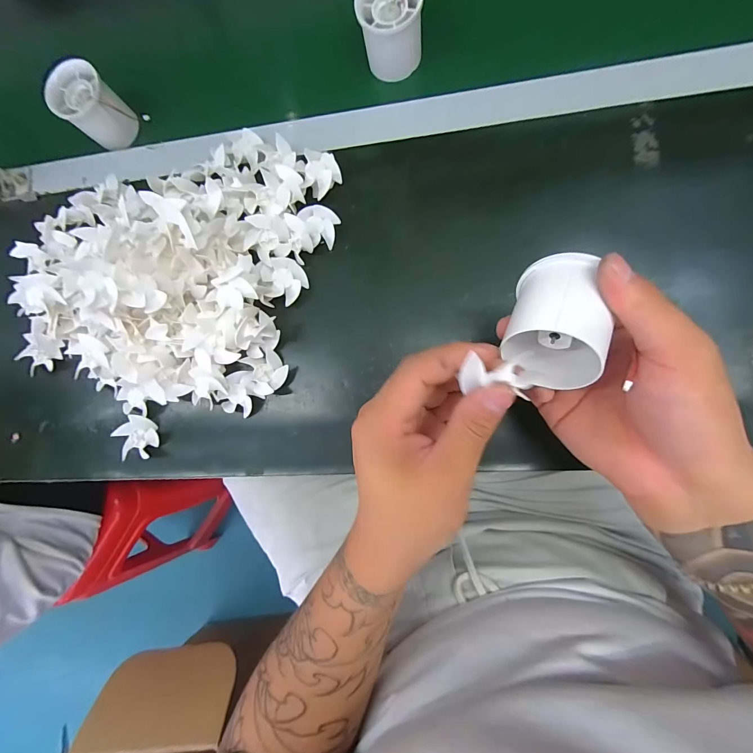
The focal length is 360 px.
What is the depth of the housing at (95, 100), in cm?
35.9
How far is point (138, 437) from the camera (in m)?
0.337
